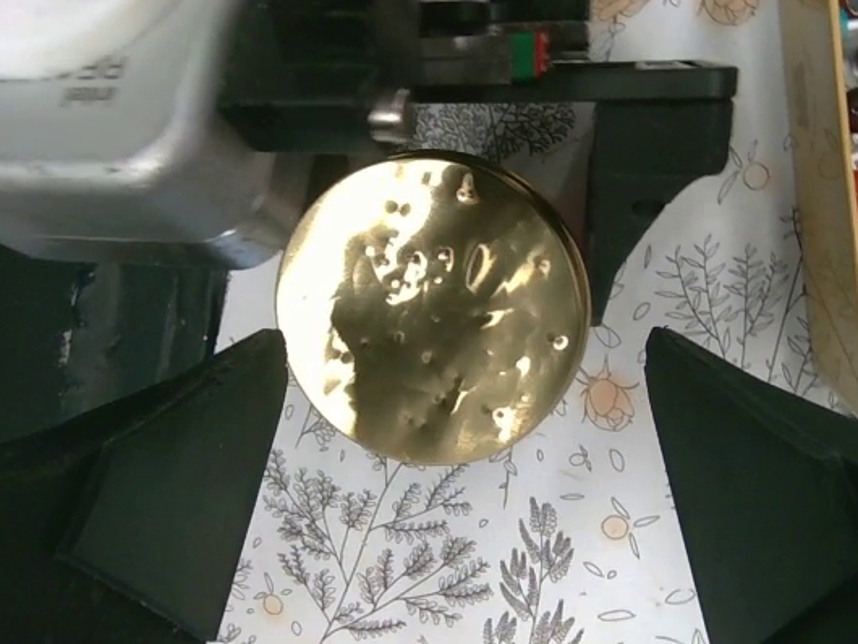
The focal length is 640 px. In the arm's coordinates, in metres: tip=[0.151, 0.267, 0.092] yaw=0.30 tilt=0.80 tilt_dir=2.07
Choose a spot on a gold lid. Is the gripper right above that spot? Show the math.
Gold lid: at (429, 305)
Going straight down, the gripper lands at: (475, 334)
Gap right in the picture: about -0.012 m
Gap up in the picture: about 0.008 m
Picture right, in the arm's axes = (cos(yaw), sin(yaw)) = (cos(0.30), sin(0.30)) = (0.955, 0.296)
Picture up, in the arm's axes = (-sin(yaw), cos(yaw)) = (-0.296, 0.955)
Move = gap right * picture right + gap up * picture up = -0.012 * (0.955, 0.296) + 0.008 * (-0.296, 0.955) = (-0.014, 0.004) m
New position = tip + move = (0.151, 0.267) + (-0.014, 0.004) = (0.137, 0.271) m
Length of the move = sqrt((-0.014)^2 + 0.004^2) = 0.015 m
Lined up (within 0.02 m)? 0.015 < 0.02, so yes
